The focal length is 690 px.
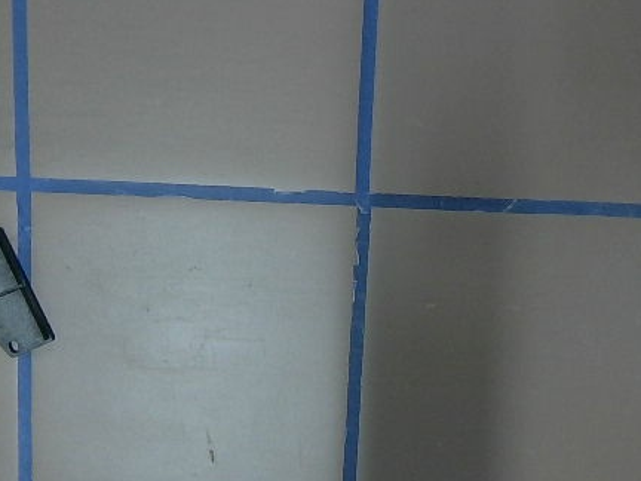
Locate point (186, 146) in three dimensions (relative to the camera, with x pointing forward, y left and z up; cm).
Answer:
(48.6, 9.4, 6.6)

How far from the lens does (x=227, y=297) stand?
0.497 meters

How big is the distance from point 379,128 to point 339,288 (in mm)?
117

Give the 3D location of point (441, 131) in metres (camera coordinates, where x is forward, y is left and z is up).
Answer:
(0.482, -0.084, 0.076)

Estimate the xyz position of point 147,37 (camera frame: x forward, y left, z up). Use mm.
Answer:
(478, 119, 139)

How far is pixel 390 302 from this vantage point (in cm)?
49.5

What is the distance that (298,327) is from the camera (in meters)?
0.498

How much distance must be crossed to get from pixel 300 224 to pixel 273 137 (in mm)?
64

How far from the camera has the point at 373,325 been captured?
0.497 m

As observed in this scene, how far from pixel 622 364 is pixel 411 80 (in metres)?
0.256

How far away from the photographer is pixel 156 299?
498 millimetres

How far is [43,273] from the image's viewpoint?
1.630 feet

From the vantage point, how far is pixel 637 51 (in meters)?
0.474

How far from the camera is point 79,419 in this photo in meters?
0.508

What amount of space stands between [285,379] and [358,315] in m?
0.071

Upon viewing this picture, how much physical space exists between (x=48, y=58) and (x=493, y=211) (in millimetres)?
328

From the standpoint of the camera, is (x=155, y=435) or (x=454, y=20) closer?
(x=454, y=20)

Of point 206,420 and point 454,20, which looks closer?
point 454,20

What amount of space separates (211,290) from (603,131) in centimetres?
29.8

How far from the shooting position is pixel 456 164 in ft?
1.589
